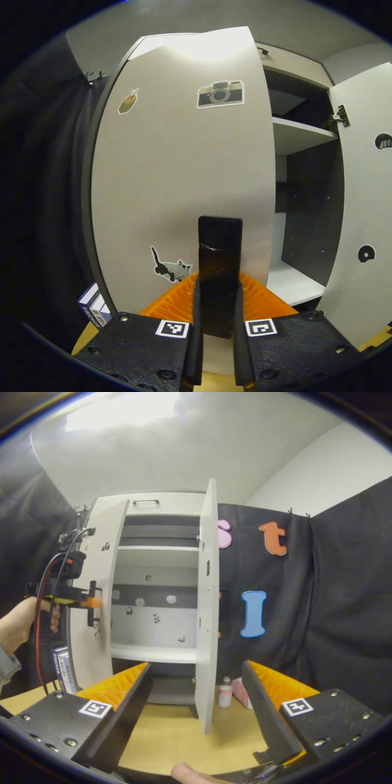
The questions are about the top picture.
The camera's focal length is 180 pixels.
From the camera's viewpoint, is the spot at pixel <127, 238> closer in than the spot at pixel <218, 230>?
no
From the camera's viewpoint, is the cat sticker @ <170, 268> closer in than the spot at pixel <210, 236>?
no
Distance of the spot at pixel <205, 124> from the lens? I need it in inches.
5.4 in
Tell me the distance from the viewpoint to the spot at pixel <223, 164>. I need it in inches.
5.3 in
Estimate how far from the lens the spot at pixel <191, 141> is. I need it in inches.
5.5 in
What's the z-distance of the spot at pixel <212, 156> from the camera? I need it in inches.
5.4 in
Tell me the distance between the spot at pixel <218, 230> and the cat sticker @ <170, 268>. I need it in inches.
2.9 in
